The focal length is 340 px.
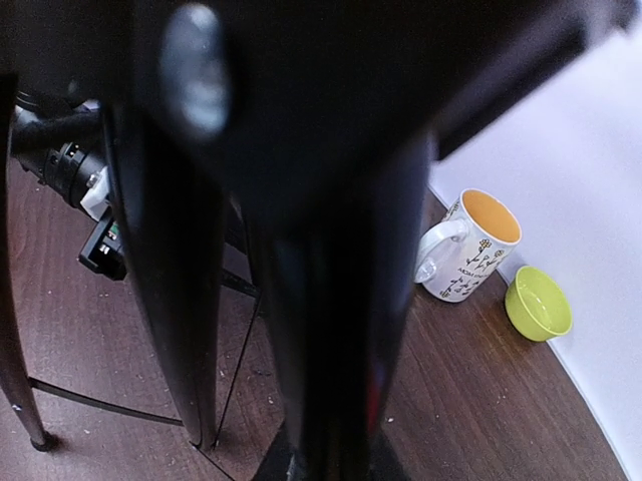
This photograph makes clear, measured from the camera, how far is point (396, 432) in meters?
0.276

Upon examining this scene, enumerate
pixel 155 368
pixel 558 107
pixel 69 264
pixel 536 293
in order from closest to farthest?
pixel 155 368 < pixel 69 264 < pixel 558 107 < pixel 536 293

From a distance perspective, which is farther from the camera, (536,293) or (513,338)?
(536,293)

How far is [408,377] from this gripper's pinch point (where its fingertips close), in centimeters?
25.9

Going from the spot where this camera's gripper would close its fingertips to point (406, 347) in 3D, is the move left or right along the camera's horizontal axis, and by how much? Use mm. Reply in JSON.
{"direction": "right", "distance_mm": 85}

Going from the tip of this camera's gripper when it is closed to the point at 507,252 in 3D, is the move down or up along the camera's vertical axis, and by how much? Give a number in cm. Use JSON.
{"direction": "up", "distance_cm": 4.0}

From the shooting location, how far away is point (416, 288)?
0.407 meters

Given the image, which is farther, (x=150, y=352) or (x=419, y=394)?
(x=419, y=394)

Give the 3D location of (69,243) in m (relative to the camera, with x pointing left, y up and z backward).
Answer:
(0.280, -0.005, -0.300)

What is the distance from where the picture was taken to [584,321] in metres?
0.382

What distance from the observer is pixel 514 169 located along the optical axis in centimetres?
46.0

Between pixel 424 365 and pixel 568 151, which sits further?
pixel 568 151

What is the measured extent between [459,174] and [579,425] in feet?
1.454

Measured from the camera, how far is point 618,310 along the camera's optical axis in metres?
0.336

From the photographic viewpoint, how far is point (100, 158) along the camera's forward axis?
160 mm

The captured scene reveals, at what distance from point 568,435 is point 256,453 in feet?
1.259

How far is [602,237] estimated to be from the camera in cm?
35.3

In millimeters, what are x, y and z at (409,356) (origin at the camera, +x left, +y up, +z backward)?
(-89, -125, -338)

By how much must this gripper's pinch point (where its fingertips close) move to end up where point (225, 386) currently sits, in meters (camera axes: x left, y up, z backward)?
(0.088, -0.073, -0.173)

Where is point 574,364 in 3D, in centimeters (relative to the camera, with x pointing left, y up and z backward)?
(-37.1, -18.8, -39.1)

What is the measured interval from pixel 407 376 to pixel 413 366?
0.55 inches

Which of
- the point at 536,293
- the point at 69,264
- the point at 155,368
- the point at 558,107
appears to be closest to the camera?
the point at 155,368

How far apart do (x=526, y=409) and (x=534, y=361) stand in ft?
0.257

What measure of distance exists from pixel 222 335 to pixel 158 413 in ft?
0.309

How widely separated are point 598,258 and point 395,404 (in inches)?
13.31

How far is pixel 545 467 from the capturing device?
0.899 ft

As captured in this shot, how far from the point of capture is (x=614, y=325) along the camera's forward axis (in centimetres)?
34.0
